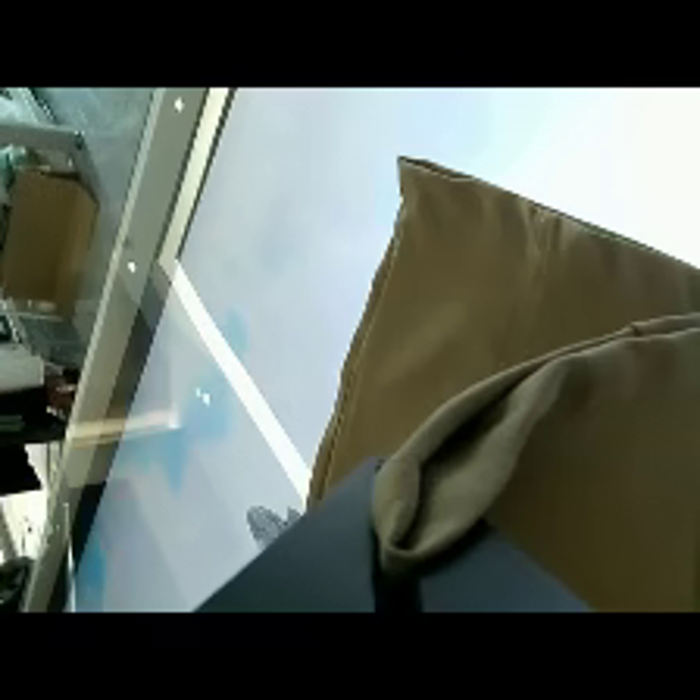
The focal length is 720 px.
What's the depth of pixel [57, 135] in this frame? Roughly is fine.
2.4 metres.

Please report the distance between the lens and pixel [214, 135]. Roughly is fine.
0.6 metres.

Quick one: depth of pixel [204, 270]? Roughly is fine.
0.6 metres.

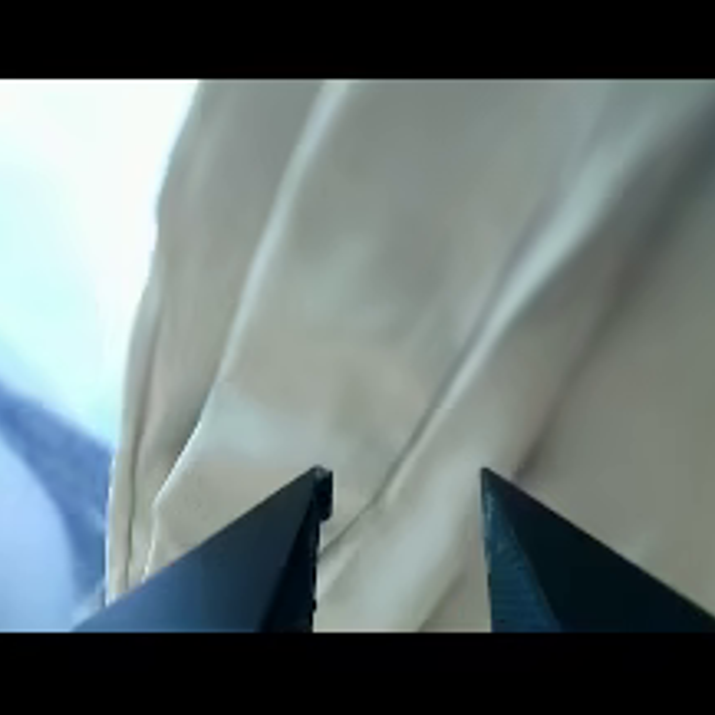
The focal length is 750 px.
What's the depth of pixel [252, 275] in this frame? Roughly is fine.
0.3 metres.

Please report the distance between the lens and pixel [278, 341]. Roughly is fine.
0.3 metres.

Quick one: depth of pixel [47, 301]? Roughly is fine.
0.3 metres.

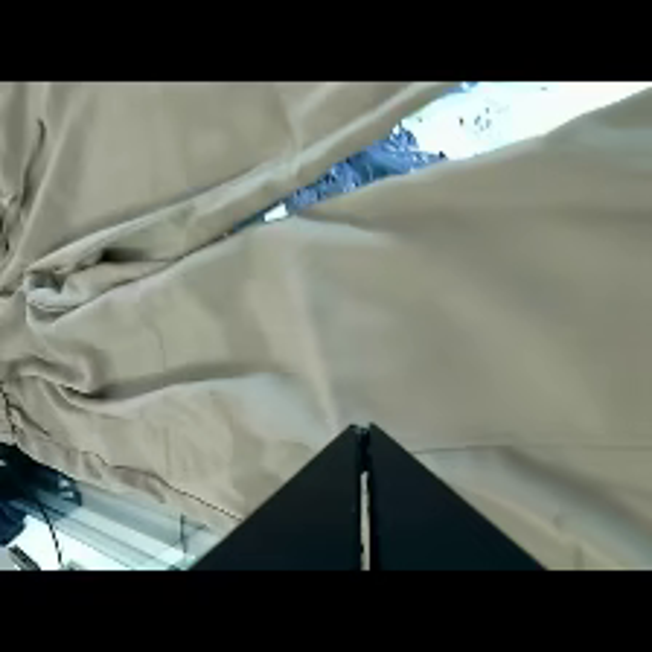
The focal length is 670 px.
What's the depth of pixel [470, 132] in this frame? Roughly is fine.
0.3 metres.

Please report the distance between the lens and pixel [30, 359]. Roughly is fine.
0.7 metres.

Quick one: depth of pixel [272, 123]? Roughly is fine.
0.4 metres.

